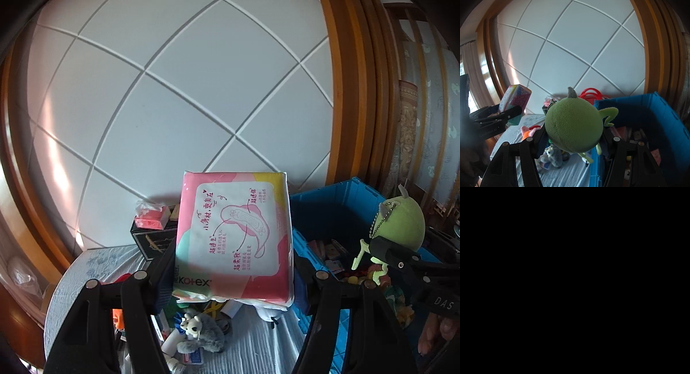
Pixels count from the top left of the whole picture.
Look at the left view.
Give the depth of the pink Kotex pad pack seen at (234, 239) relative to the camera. around 9.2 centimetres
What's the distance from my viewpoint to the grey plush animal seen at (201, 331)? around 36.6 centimetres
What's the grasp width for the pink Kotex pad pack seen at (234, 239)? around 6.4 centimetres
